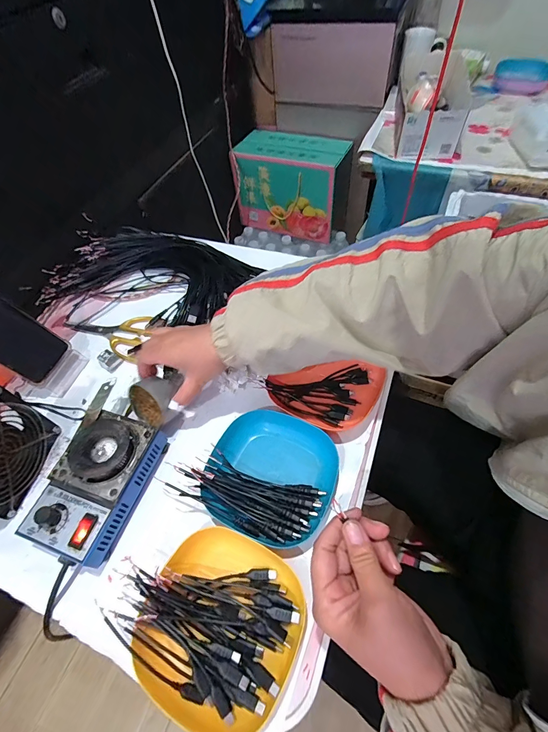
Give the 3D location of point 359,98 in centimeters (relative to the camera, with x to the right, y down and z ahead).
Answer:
(23.0, -71.9, 91.0)

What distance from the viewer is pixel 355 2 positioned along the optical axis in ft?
2.729

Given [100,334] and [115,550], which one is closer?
[115,550]

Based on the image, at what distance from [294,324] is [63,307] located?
47.3 cm

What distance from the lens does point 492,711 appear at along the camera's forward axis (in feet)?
0.704

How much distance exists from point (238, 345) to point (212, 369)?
2.15 inches

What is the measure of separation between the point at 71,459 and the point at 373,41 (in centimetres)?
103.7

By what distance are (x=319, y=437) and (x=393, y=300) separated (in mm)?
175

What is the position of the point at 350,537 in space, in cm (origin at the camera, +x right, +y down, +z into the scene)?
(6.1, 13.7, 27.0)

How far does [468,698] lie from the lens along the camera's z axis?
0.212 m

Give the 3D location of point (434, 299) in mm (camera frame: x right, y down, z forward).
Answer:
(141, -59, 299)

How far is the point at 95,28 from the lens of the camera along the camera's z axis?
0.590 metres

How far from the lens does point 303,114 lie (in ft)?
3.187

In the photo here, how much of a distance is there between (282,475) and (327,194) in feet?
2.738

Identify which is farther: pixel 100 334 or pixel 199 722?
pixel 100 334

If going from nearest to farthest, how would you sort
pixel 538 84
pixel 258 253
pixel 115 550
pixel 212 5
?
pixel 115 550 → pixel 258 253 → pixel 212 5 → pixel 538 84

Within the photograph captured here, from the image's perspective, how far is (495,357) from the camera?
0.272m

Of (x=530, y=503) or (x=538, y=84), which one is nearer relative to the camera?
(x=530, y=503)

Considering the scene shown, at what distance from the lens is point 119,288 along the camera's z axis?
0.612m

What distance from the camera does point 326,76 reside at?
2.920 ft

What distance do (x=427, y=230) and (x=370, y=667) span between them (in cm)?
34.8

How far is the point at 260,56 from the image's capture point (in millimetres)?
958

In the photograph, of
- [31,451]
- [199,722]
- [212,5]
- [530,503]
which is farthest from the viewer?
[212,5]
